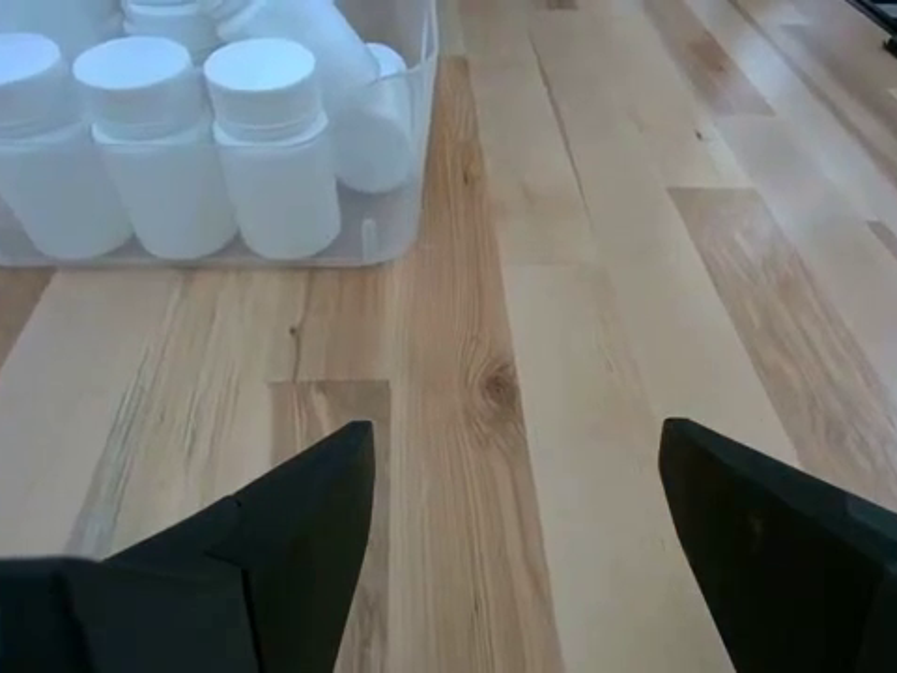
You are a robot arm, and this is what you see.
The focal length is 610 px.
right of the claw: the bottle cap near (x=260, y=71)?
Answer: no
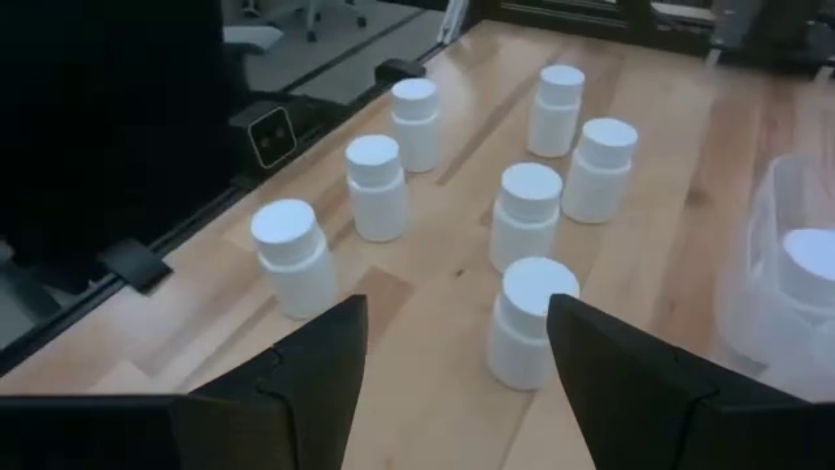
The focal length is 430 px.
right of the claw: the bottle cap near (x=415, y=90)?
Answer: no
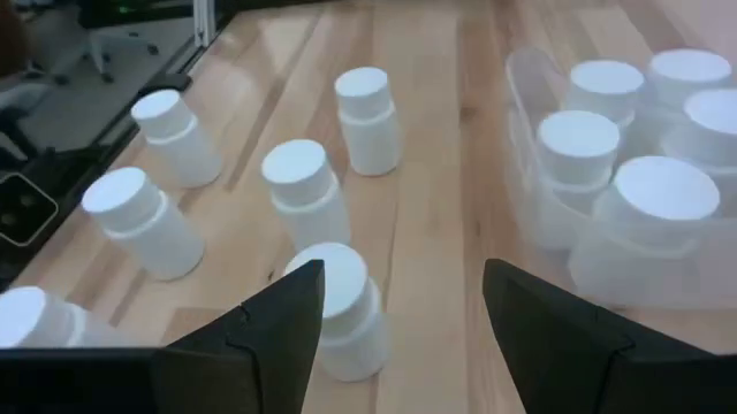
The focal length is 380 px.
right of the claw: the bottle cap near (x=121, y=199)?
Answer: no
